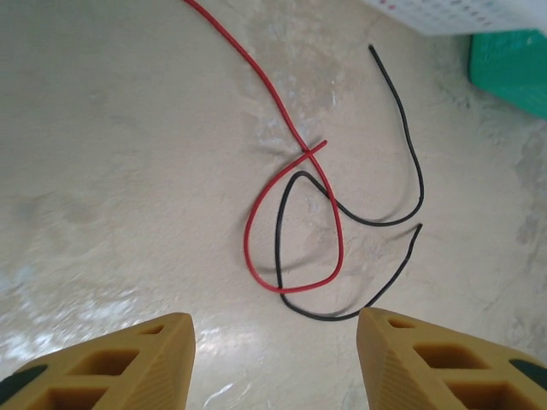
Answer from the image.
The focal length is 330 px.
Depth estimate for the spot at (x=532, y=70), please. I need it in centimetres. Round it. 27 centimetres
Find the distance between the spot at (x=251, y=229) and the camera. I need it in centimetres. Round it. 21 centimetres
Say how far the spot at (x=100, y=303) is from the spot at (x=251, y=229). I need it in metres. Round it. 0.09 metres
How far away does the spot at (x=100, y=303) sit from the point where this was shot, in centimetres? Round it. 17 centimetres
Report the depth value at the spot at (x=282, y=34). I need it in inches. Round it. 8 inches
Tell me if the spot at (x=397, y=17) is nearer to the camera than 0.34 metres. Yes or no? yes
